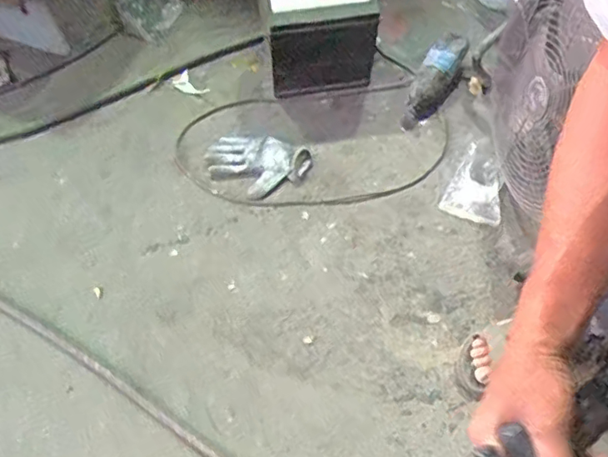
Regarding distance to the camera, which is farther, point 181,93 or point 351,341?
point 181,93

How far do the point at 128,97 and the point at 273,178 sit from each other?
34.5 centimetres

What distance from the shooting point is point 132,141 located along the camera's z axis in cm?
110.1

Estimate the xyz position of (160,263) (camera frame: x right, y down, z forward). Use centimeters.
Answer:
(-25.9, 6.4, 100.2)

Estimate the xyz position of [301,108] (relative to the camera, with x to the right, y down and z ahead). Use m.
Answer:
(-0.006, -0.251, 1.167)

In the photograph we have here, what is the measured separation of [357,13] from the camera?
42.71 inches

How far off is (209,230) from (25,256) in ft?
1.047

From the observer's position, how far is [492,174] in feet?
3.572

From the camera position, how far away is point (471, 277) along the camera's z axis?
1.017 meters

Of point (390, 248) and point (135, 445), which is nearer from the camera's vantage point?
point (135, 445)

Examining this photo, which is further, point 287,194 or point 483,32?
point 483,32

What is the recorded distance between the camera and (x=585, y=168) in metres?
0.399

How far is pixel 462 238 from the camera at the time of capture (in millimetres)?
1055

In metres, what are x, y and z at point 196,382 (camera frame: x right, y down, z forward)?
(-0.180, 0.256, 0.925)

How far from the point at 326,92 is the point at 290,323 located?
0.509 m

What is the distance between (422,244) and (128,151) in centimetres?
60.0

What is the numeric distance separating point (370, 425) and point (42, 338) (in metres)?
0.569

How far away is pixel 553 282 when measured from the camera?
40.8 centimetres

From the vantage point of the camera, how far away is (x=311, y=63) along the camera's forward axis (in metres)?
1.122

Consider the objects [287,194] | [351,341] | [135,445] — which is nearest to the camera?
[135,445]

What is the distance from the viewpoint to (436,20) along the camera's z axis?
139.1 cm

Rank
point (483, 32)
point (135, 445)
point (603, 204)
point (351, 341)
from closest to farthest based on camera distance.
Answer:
1. point (603, 204)
2. point (135, 445)
3. point (351, 341)
4. point (483, 32)

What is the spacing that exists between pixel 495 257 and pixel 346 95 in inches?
18.08
